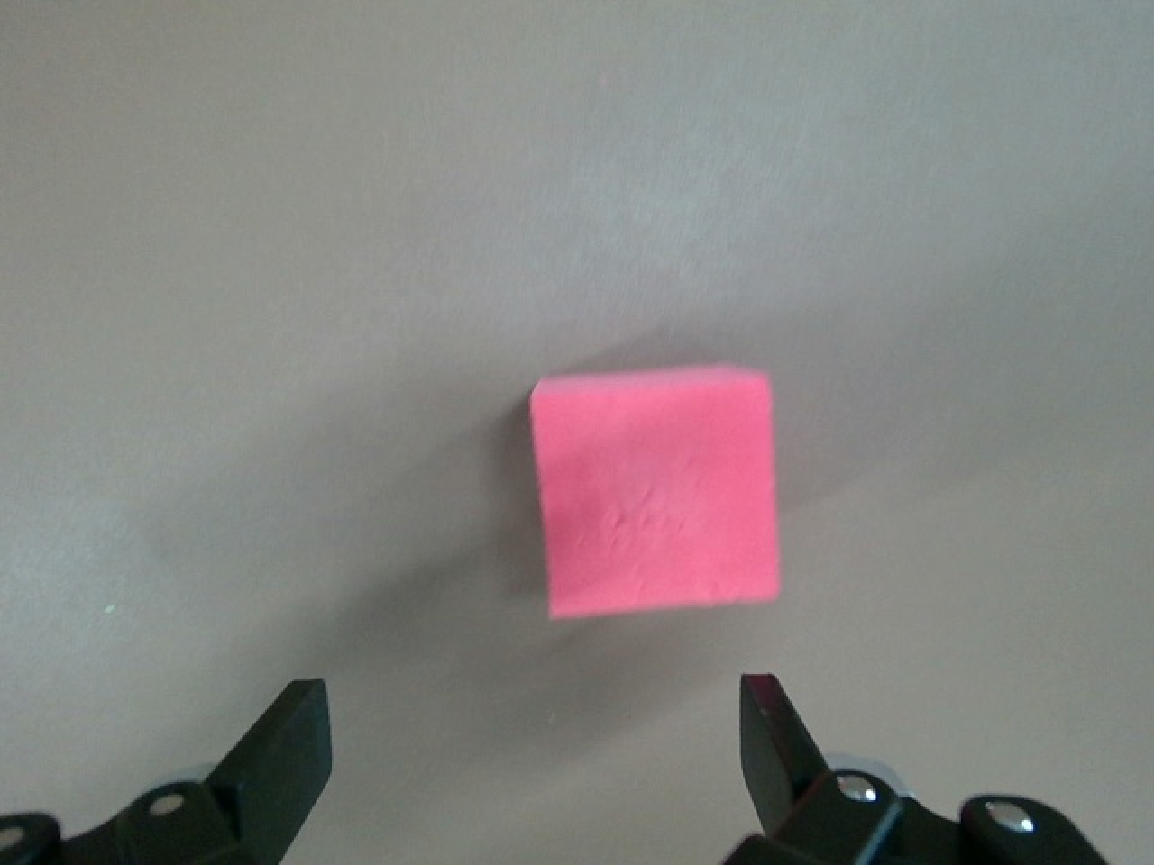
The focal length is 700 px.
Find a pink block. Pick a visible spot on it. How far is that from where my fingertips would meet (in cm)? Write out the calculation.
Where the fingertips would meet: at (535, 689), depth ≈ 16.4 cm
Pink block: at (655, 460), depth ≈ 18.4 cm
Forward = object depth − fingertip depth = 18.4 − 16.4 = 2.0 cm
Right of the fingertips ≈ 3.0 cm
Down from the fingertips ≈ -5.3 cm
Total distance = √(forward² + right² + down²) = √(2.0² + 3.0² + (-5.3)²) = 6.4 cm
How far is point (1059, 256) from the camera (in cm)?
23.1
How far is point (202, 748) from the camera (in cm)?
25.2
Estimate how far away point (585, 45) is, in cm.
21.9
